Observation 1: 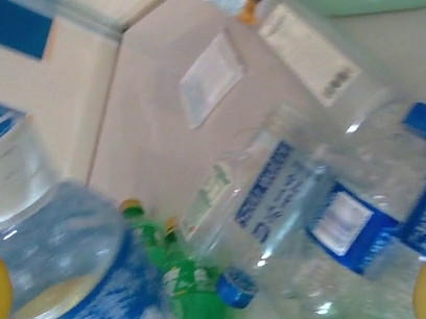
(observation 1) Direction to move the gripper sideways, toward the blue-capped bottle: right.
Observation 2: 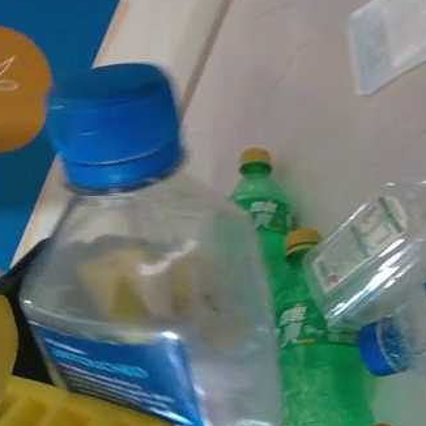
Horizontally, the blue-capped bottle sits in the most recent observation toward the left.
